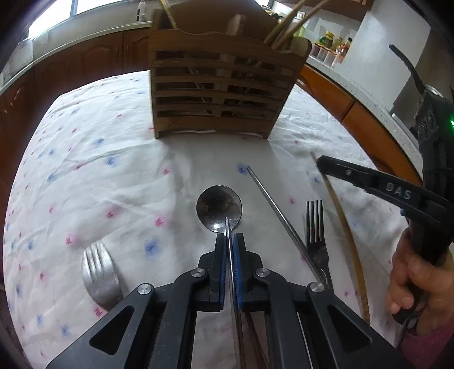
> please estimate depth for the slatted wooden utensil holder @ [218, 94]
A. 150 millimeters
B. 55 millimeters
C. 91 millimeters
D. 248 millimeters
A.
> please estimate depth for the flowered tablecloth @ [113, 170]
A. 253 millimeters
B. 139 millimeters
B.
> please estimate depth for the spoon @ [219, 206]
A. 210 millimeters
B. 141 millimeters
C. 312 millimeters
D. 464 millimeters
B.
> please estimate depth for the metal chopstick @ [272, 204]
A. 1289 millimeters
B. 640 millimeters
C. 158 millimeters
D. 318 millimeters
C.
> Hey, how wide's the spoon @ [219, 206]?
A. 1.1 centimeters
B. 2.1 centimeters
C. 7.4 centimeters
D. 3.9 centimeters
D.
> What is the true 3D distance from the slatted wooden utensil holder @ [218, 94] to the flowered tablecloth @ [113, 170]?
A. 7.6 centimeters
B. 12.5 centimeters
B.
